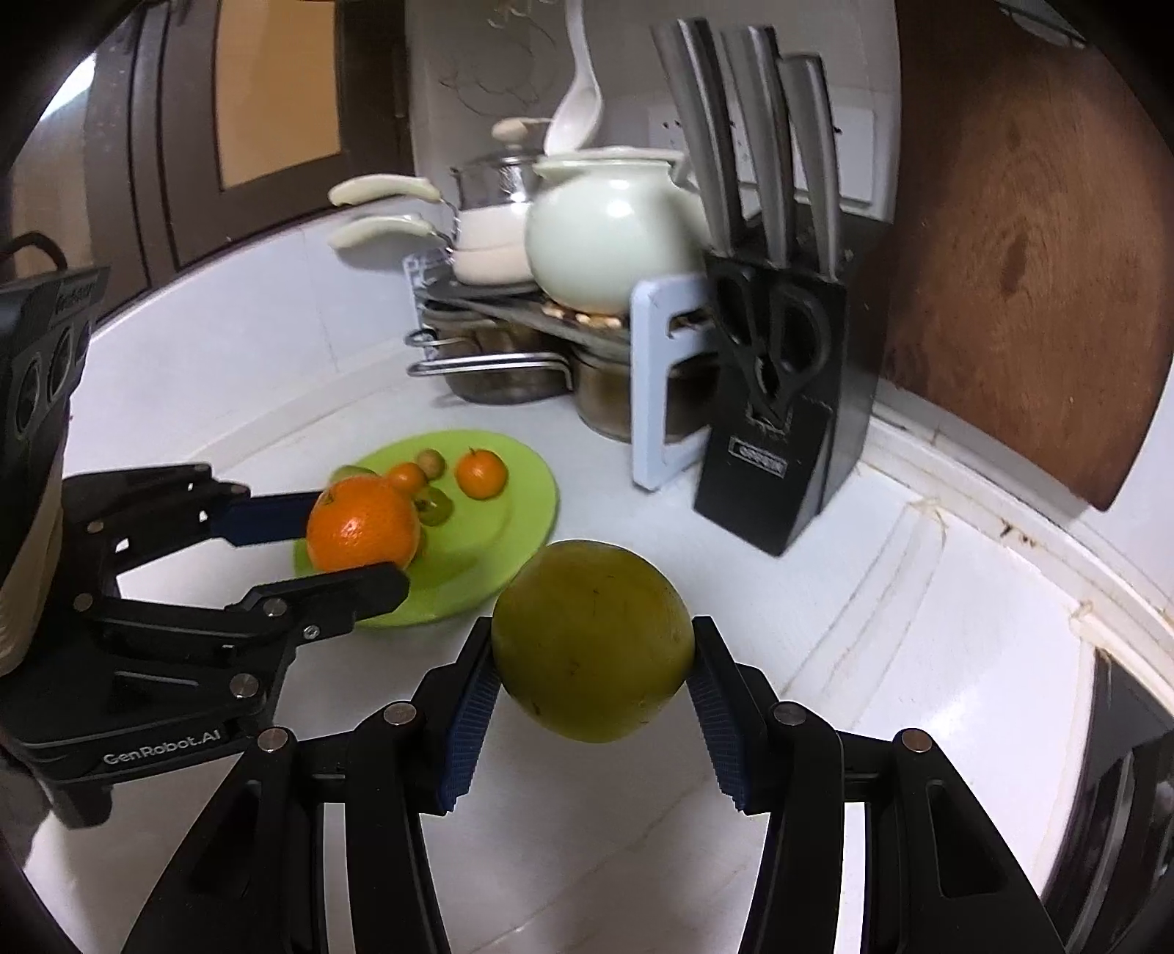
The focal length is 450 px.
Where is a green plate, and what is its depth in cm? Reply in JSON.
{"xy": [475, 555], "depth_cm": 31.2}
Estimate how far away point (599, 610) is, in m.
0.09
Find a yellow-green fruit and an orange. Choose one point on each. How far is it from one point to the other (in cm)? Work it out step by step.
Yellow-green fruit: pixel (593, 634), depth ≈ 8.7 cm
Orange: pixel (360, 521), depth ≈ 12.7 cm
Difference in the image plane ≈ 7.5 cm
Depth difference = 12.7 - 8.7 = 4.0 cm
Distance = sqrt(difference in the image plane^2 + depth difference^2) = sqrt(7.5^2 + 4.0^2) = 8.5 cm
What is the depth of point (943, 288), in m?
0.24
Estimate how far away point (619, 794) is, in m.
0.19
